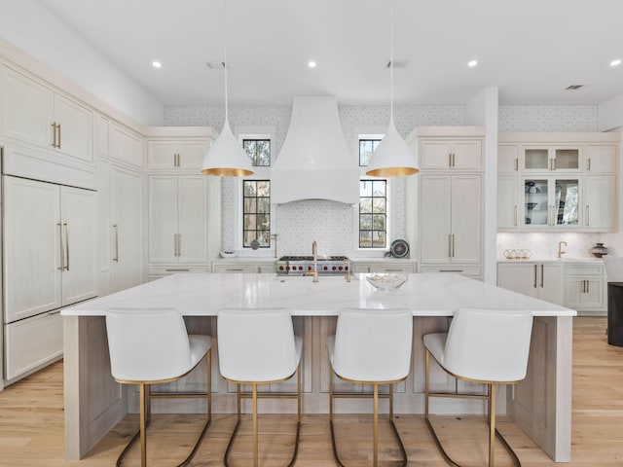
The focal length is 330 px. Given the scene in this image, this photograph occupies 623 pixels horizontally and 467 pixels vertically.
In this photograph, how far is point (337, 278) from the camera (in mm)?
2869

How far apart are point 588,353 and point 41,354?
522 cm

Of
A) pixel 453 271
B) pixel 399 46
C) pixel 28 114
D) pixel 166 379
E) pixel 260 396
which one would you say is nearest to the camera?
pixel 166 379

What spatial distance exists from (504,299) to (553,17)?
2770 millimetres

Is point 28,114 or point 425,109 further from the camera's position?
point 425,109

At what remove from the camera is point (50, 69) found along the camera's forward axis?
2.85 metres

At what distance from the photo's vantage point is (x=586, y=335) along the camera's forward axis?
3.95m

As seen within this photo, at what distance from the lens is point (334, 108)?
184 inches

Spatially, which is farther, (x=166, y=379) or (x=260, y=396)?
(x=260, y=396)

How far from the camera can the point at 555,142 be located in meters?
4.72

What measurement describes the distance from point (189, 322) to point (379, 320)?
1329 mm

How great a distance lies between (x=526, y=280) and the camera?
14.9 ft

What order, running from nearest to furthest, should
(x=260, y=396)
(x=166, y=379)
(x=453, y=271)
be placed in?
(x=166, y=379) < (x=260, y=396) < (x=453, y=271)

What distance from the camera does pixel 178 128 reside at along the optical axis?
176 inches

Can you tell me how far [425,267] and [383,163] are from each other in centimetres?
261

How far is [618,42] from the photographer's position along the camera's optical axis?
3.39 meters

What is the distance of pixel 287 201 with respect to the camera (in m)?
4.54

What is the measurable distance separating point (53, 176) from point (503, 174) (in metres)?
5.39

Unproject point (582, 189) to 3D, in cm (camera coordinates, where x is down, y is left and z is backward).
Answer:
(-64, -392, -476)

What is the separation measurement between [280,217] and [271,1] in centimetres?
287

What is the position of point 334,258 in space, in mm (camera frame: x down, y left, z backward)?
(345, -318, -4574)

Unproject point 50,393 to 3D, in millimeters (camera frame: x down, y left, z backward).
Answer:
(1237, 2019, -2541)

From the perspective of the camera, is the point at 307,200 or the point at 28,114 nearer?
the point at 28,114
